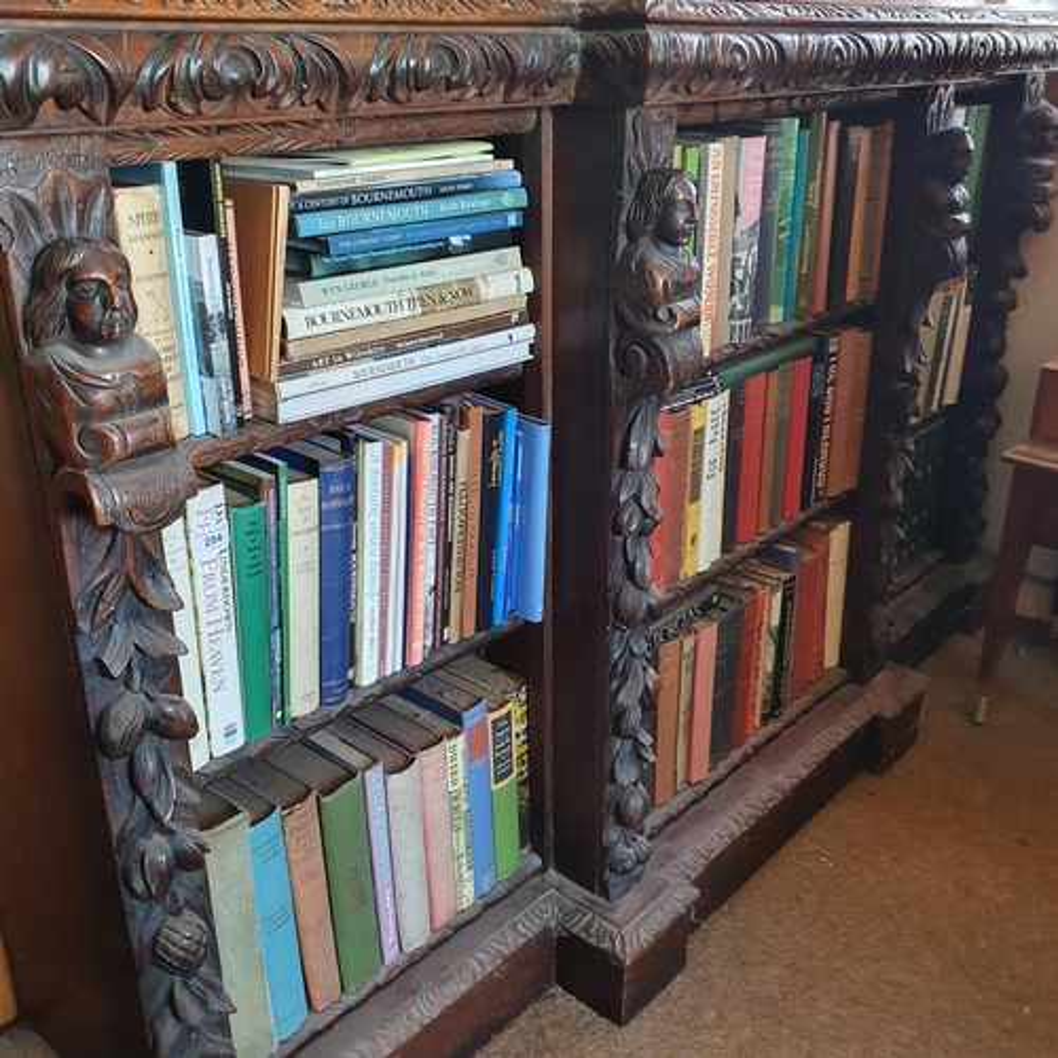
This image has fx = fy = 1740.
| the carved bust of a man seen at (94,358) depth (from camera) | 1.33 m |
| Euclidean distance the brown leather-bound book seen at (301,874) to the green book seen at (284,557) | 0.34 m |
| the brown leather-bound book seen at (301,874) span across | 0.04 m |
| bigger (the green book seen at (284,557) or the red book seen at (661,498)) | the green book |
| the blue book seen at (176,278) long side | 0.23 m |
